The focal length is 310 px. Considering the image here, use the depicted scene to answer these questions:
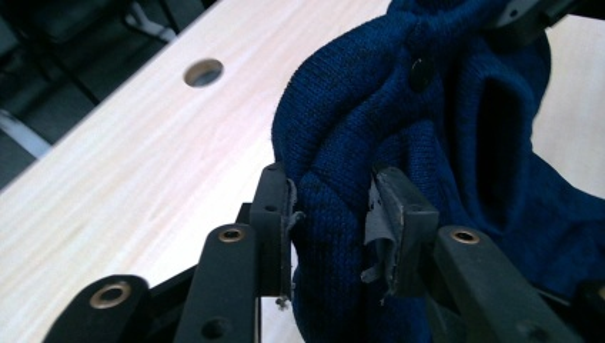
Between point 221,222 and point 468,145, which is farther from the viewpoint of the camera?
point 221,222

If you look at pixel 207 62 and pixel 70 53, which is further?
pixel 70 53

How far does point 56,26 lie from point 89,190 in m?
0.949

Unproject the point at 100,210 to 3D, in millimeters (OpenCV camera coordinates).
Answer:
(-193, 37, 293)

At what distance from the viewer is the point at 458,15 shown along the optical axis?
117mm

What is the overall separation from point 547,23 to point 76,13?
4.040ft

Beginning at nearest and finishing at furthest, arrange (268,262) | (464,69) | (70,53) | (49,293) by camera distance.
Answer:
(268,262), (464,69), (49,293), (70,53)

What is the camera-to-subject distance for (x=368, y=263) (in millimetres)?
92

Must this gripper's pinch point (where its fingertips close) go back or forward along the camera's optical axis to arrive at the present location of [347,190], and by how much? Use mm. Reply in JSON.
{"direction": "back", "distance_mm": 21}

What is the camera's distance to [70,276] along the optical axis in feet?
0.859

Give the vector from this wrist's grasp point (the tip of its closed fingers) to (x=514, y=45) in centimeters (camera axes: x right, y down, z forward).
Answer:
(8.4, -6.3, 2.2)

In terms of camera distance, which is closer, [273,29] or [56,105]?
[273,29]

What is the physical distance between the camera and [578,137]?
265 millimetres

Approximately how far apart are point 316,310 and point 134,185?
272 mm

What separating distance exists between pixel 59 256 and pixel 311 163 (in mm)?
293

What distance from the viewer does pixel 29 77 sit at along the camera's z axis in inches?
62.96

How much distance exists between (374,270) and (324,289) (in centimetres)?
1.6

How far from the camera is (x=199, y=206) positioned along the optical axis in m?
0.281

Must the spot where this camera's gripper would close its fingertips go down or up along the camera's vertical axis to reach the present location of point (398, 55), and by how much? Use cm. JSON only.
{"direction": "up", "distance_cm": 5.0}

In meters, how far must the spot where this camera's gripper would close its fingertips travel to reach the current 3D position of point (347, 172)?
0.022

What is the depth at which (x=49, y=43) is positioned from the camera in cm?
96.0

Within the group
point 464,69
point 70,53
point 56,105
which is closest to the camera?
point 464,69

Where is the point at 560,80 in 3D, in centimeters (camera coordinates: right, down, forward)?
(25.1, -8.9, 30.0)

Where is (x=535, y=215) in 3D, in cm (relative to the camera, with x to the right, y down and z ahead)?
(16.4, 3.0, 21.6)

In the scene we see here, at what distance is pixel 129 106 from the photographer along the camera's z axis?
0.368 meters

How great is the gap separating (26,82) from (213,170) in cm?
191.0

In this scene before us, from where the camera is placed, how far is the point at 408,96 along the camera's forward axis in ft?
0.342
